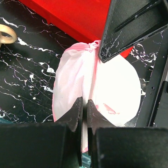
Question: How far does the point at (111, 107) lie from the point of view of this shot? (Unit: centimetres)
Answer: 17.0

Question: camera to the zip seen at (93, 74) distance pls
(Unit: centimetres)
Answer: 15.1

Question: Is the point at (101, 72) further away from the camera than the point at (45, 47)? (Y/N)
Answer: N

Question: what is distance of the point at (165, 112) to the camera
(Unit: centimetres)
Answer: 35.2

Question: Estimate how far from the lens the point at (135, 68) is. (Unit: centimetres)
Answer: 37.7

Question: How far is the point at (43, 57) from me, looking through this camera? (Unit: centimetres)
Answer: 36.1

